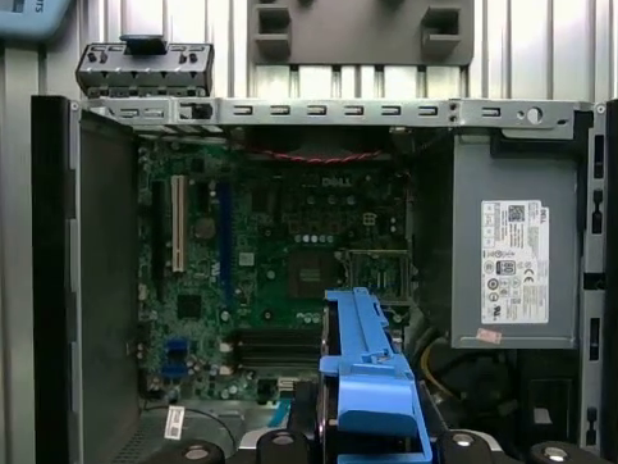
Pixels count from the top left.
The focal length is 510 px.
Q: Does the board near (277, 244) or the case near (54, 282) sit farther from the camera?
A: My answer is the board.
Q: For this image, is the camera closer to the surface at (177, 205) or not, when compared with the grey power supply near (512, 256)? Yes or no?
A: No.
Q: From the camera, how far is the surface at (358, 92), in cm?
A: 46.2 centimeters, roughly.
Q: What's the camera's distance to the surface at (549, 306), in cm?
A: That's 31.4 centimeters.
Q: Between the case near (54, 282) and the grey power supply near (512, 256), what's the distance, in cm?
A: Best guess: 28.3 centimeters.
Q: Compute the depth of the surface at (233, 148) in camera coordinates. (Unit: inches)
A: I'd estimate 17.9 inches.
